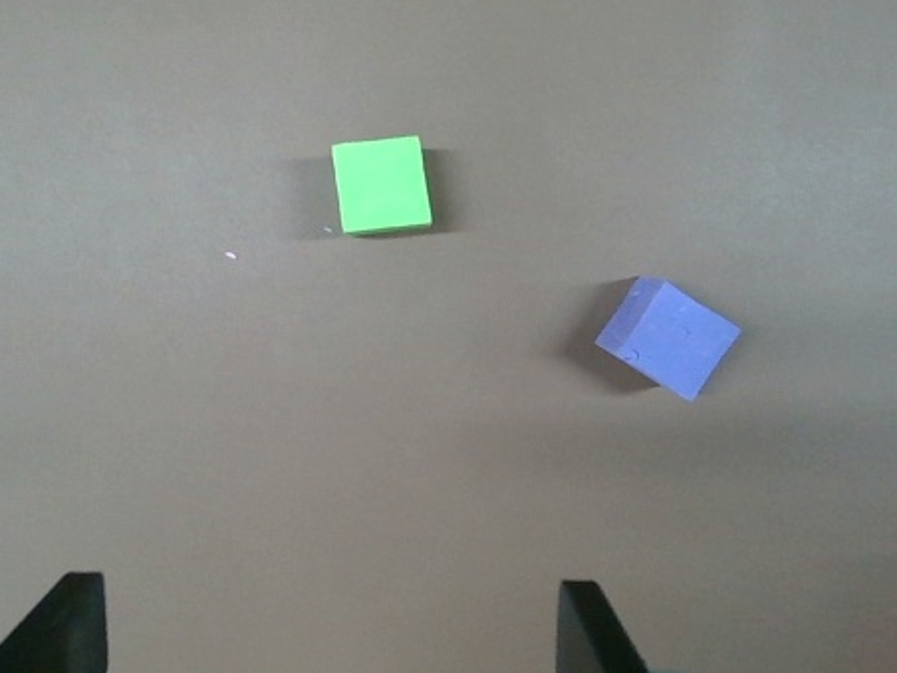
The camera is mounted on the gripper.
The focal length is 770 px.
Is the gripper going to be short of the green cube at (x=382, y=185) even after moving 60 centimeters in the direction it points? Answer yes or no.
No.

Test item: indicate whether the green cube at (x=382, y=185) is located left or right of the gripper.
Right.

